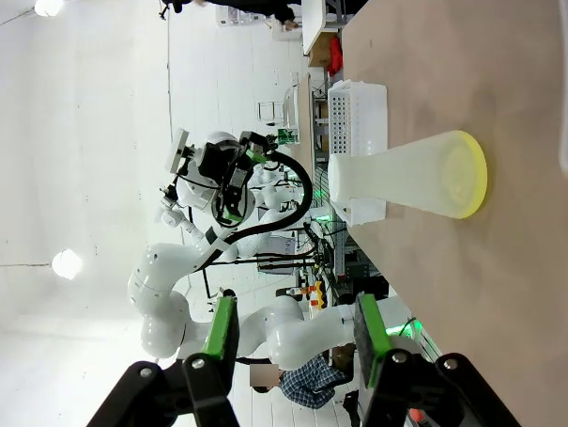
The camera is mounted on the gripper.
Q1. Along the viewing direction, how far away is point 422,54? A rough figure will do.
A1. The camera is 0.44 meters from point 422,54.

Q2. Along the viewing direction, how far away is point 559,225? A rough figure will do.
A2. The camera is 0.22 meters from point 559,225.

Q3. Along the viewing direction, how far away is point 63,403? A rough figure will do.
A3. The camera is 2.42 meters from point 63,403.

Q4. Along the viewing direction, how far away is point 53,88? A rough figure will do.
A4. The camera is 3.52 meters from point 53,88.

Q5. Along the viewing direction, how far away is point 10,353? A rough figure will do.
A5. The camera is 2.90 meters from point 10,353.

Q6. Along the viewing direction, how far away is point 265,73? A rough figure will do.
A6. The camera is 4.02 meters from point 265,73.

